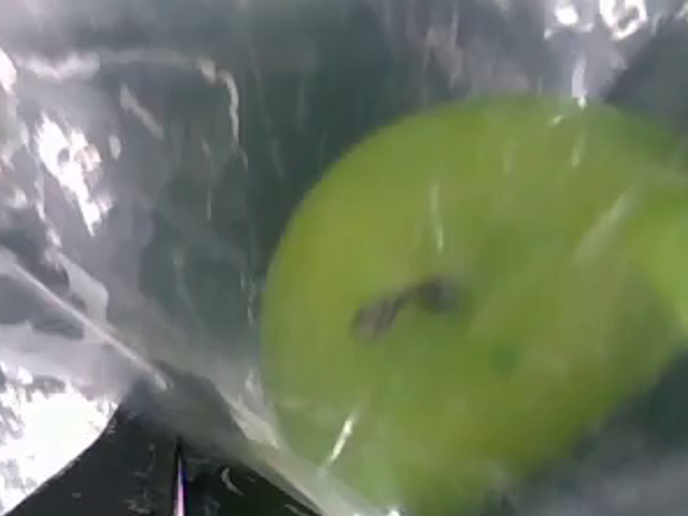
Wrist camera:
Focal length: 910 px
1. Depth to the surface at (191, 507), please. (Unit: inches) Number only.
3.6
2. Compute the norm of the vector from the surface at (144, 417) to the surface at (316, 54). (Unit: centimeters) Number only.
7.1
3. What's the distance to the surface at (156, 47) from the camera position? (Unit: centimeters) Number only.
13.7
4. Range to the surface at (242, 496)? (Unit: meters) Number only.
0.093
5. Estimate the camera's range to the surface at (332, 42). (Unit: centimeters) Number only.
15.8
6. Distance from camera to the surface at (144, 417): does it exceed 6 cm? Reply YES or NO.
YES
